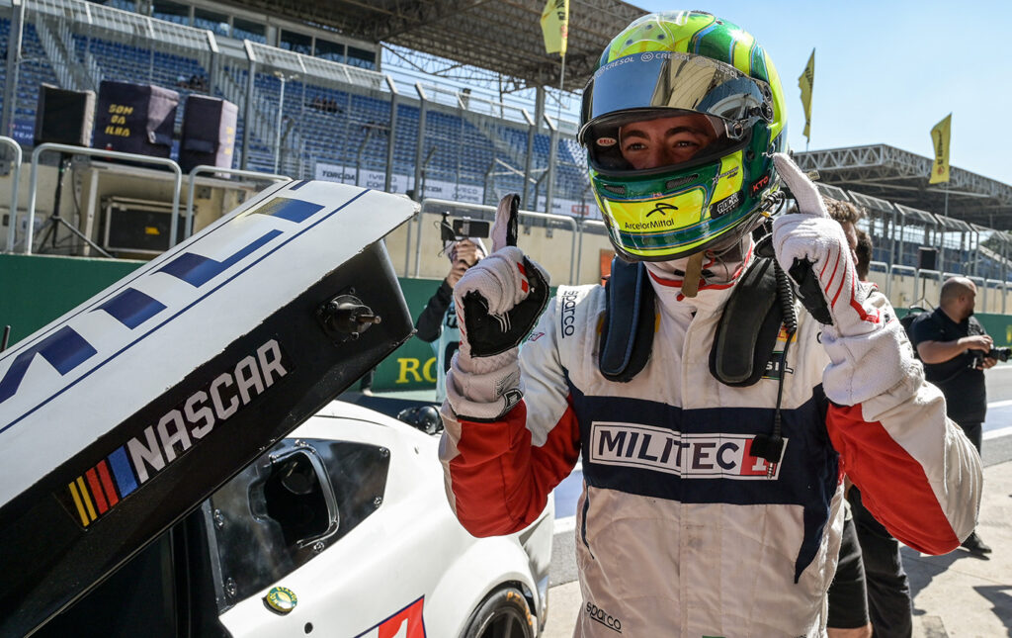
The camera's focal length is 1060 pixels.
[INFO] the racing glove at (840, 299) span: 1 foot
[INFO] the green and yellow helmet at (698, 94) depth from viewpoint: 4 feet
